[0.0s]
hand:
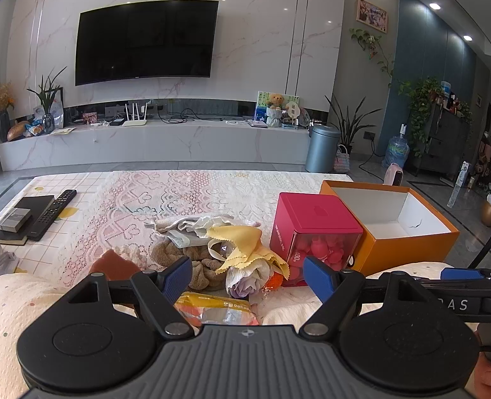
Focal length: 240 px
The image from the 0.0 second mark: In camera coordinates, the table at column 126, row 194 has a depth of 57.5 cm.
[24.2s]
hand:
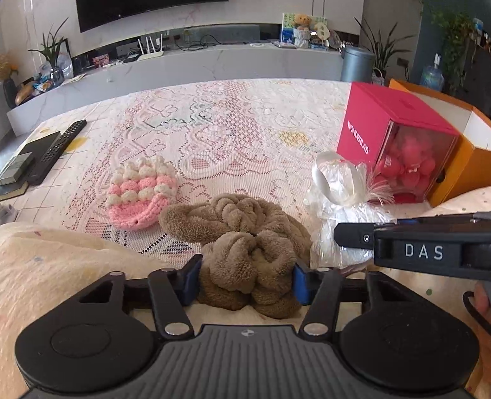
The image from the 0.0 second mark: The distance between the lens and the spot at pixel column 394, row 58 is 185.3 cm.
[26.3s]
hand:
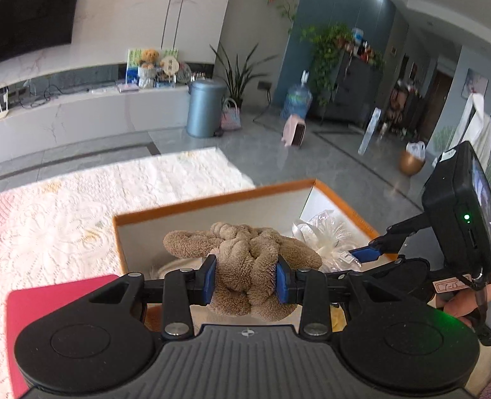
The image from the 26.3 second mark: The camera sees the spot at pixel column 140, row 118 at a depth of 146.6 cm.
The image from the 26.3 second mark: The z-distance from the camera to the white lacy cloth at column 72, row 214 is 32.6 cm.
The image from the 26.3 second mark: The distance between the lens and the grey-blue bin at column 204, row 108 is 150.0 cm.
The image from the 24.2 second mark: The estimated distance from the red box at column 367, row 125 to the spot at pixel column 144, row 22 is 192.3 cm.
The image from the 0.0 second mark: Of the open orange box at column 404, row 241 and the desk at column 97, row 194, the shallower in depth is the open orange box.
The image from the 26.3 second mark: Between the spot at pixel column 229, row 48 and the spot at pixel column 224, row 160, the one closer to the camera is the spot at pixel column 224, row 160.
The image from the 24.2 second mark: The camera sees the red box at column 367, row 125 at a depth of 24.3 cm.
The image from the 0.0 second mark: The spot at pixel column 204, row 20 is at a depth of 143.5 cm.
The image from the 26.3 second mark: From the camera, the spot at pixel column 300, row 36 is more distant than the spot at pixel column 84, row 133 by 65.0 cm.
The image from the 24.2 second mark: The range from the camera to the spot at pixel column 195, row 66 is 149.1 cm.
